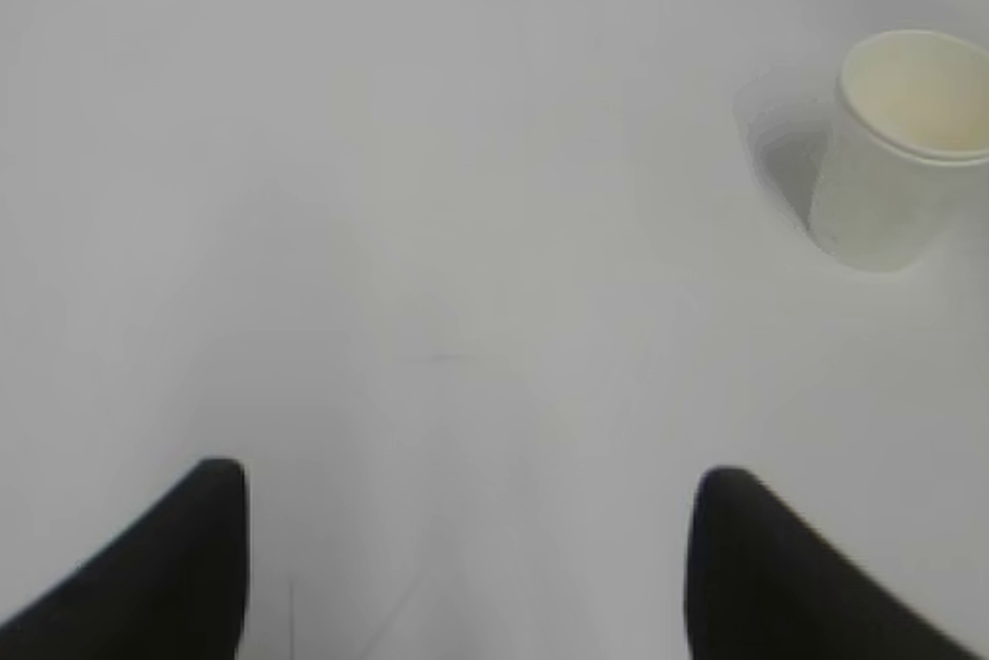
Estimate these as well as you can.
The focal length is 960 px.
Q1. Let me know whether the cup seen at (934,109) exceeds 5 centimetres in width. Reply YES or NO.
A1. YES

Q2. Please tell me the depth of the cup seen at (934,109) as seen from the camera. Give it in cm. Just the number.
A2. 38.8

